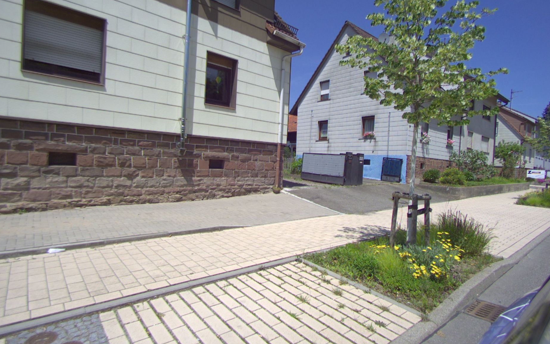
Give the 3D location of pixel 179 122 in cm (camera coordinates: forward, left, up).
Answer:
(786, 255, 126)

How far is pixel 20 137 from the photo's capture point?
230 inches

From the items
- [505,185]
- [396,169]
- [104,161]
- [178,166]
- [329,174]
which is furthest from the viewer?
[505,185]

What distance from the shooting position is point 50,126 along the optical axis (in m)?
6.11

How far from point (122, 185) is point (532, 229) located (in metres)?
10.3

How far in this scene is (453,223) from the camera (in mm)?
7871

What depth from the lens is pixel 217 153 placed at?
8697 mm

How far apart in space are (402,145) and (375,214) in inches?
370

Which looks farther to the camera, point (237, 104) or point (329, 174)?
point (329, 174)

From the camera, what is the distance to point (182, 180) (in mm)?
8015

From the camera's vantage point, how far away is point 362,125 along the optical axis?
18676mm

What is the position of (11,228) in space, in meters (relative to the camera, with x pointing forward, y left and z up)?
(4.67, 4.20, -0.87)

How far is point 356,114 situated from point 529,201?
31.7 ft

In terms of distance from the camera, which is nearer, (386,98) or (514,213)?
(386,98)

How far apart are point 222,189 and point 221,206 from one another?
3.83 ft

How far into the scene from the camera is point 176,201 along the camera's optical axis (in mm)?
7916

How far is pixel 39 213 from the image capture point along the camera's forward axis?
5.85m

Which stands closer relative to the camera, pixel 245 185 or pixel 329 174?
pixel 245 185

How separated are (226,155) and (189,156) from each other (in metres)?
1.16

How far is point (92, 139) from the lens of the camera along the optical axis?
6.65 meters

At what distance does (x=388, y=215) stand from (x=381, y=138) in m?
9.96

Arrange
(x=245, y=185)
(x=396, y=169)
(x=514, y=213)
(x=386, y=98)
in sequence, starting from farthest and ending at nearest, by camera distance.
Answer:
(x=396, y=169) > (x=514, y=213) > (x=245, y=185) > (x=386, y=98)

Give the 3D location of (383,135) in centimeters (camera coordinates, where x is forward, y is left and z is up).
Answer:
(1751, -645, 208)
